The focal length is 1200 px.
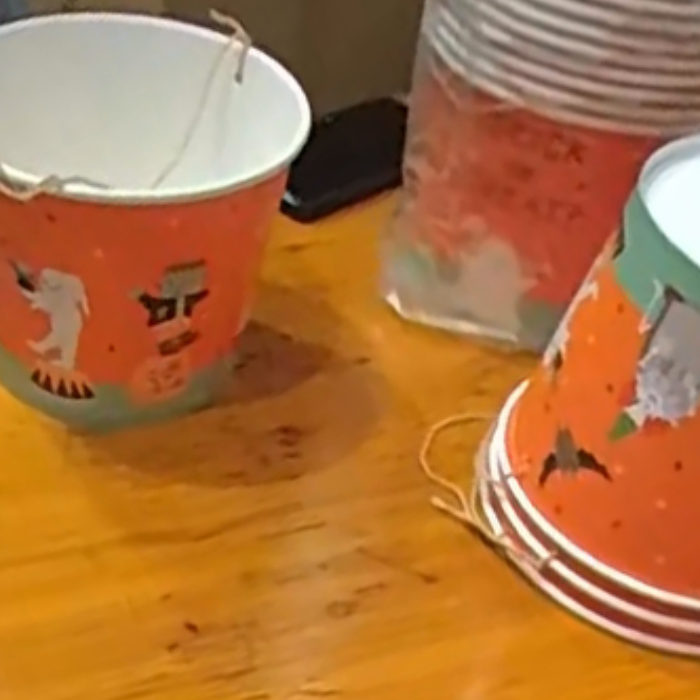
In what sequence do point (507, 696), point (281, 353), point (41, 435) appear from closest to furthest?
point (507, 696), point (41, 435), point (281, 353)

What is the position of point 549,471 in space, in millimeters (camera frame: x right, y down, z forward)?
(85, 53, 525)

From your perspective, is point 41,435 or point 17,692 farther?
point 41,435

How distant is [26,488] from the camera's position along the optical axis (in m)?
0.52

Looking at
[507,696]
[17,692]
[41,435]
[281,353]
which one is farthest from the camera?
[281,353]

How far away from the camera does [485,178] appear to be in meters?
0.62

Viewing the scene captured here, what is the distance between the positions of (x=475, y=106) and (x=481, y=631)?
0.25 meters

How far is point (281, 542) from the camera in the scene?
52.2cm

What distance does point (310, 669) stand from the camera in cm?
47.1

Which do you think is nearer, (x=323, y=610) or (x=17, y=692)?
(x=17, y=692)

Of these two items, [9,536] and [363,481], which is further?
[363,481]

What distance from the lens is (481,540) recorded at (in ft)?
1.80

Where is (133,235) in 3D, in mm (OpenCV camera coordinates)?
(-87, -46, 484)

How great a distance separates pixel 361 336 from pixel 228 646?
0.813 ft

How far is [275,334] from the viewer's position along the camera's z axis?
64.0 cm

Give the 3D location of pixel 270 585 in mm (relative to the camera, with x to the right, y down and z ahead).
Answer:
(-33, 100, 502)

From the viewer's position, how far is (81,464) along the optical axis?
542 millimetres

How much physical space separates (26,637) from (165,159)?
258 millimetres

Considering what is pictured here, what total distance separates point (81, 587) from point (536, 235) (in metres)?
0.29

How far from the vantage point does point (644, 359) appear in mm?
474

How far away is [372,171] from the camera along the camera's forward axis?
30.56 inches

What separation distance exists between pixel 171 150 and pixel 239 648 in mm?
258

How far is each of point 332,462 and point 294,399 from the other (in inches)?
1.75
